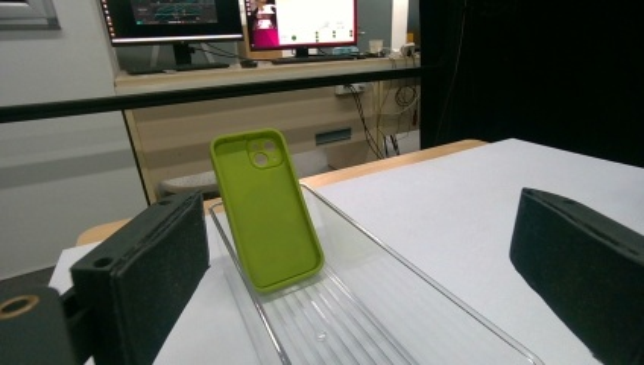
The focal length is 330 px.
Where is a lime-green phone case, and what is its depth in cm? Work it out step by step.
Pixel: (280, 254)
Edge pixels: (240, 134), (290, 283)
Size in pixels = √((290 - 240)² + (283 - 134)²) = 157 px
Real size ≈ 15.3 cm
Depth = focal length × real size / size in pixels = 330 × 15.3 / 157 = 32.2 cm
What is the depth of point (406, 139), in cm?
190.6
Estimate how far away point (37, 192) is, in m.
1.173
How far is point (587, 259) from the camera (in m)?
0.069
